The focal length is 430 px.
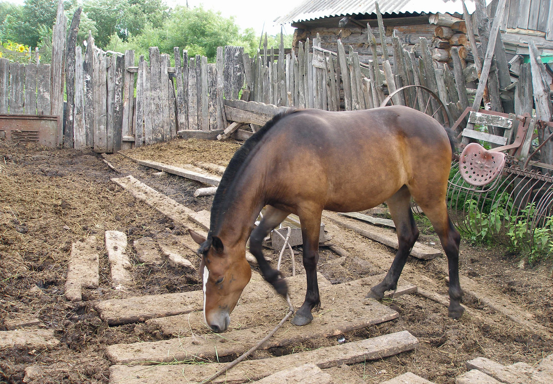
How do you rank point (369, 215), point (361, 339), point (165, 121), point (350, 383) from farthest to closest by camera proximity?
point (165, 121) > point (369, 215) > point (361, 339) > point (350, 383)

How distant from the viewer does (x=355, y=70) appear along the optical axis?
711cm

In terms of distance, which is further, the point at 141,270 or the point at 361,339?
the point at 141,270

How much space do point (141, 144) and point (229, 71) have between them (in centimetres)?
277

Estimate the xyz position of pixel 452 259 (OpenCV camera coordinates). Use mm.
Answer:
(1576, 601, 3826)

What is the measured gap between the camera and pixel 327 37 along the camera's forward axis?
13102mm

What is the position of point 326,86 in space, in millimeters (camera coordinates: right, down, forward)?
(941, -1973, 7988)

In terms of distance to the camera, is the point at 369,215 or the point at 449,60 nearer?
the point at 369,215

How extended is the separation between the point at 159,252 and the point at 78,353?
1820 millimetres

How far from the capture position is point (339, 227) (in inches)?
221

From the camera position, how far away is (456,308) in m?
3.58

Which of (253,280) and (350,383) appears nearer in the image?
(350,383)

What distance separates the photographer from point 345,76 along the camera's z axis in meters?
7.38

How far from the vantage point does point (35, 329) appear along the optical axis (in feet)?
9.55

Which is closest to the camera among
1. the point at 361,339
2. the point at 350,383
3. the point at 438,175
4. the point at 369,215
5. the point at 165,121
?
the point at 350,383

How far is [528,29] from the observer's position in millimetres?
10086

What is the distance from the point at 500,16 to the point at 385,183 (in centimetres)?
312

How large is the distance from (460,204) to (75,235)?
483 centimetres

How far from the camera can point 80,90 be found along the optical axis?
370 inches

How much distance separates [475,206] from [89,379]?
15.2 ft

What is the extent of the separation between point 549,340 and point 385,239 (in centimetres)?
207

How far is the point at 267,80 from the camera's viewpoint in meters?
10.0

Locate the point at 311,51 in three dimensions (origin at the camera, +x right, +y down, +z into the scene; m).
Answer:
(1.10, -4.35, 13.23)
